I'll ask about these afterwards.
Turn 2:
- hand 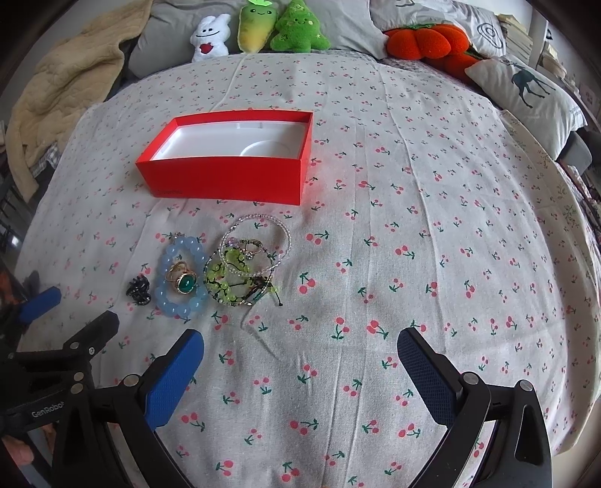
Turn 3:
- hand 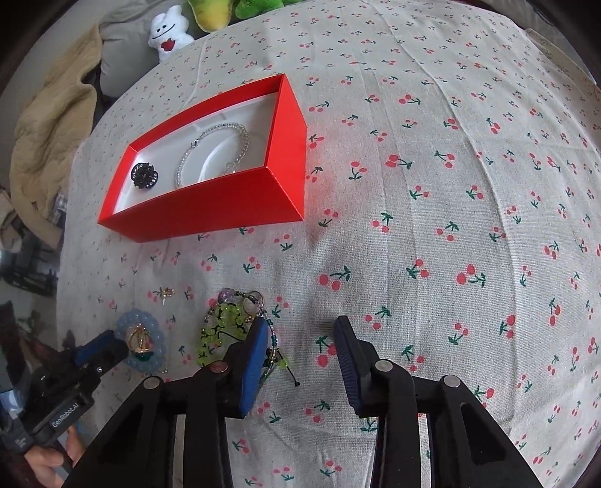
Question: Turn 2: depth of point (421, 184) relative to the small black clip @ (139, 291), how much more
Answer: about 65mm

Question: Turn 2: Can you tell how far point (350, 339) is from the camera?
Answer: about 157mm

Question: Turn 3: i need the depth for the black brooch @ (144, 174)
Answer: about 150mm

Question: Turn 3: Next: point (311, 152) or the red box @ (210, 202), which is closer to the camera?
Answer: the red box @ (210, 202)

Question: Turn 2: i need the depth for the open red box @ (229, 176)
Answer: about 194mm

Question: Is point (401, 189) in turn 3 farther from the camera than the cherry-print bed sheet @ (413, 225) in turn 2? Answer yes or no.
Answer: no

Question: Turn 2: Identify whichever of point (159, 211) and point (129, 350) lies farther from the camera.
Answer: point (159, 211)

